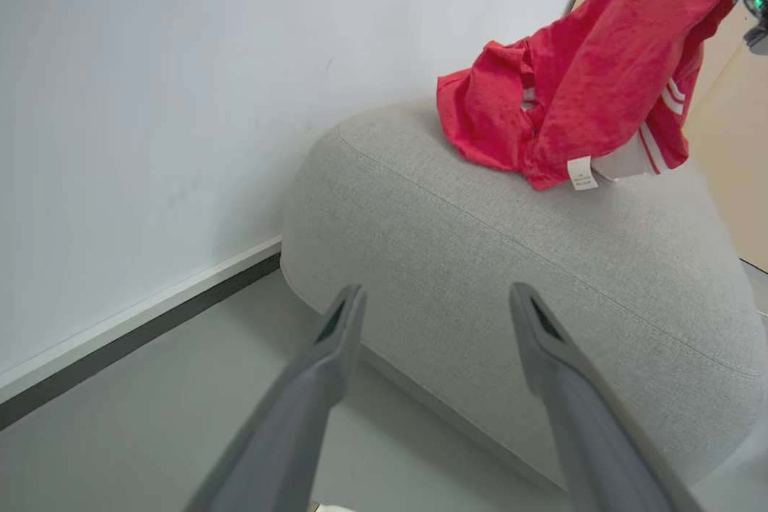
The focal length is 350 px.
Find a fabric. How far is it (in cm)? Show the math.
Pixel: (607, 64)
Edges: (437, 107), (697, 71)
Span in the image = sqrt((697 - 437)^2 + (107 - 71)^2) = 262 px
True span ≈ 24.3 cm
Distance from the camera = focal length * true span / span in the image = 350 * 24.3 / 262 = 32.5 cm
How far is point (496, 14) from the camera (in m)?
0.855
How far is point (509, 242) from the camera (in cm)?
33.8
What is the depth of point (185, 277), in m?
0.483
